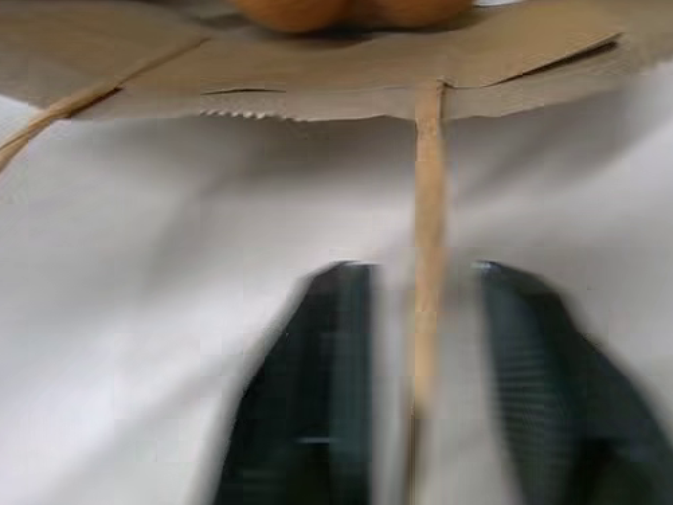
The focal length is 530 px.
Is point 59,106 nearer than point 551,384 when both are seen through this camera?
No

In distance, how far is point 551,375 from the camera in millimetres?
66

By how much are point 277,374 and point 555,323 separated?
38 mm

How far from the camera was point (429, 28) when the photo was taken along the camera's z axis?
139mm

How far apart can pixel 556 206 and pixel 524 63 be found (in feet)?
0.173

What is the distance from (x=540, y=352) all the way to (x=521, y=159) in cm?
8.7

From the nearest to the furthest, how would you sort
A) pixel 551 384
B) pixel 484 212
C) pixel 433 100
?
pixel 551 384 < pixel 433 100 < pixel 484 212

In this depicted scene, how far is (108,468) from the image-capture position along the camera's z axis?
124 millimetres

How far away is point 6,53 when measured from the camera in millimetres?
104

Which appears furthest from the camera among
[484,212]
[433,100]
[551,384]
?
[484,212]

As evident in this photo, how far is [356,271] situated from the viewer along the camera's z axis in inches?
3.43

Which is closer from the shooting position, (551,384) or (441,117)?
(551,384)

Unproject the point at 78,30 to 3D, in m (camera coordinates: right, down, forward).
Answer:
(-0.058, -0.050, 0.119)

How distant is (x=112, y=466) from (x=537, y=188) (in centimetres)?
12.4

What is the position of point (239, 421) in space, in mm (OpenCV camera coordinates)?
(-11, 20, 65)

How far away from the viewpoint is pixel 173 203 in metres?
0.156

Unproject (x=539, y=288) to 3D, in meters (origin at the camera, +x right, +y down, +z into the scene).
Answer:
(0.032, 0.006, 0.081)

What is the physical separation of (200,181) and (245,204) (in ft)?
0.056

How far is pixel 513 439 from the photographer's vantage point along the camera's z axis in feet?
0.255

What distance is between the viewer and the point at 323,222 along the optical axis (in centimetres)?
14.2

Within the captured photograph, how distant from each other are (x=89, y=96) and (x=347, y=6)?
6.9 centimetres

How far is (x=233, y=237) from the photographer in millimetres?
147

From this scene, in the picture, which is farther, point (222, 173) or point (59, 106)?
point (222, 173)
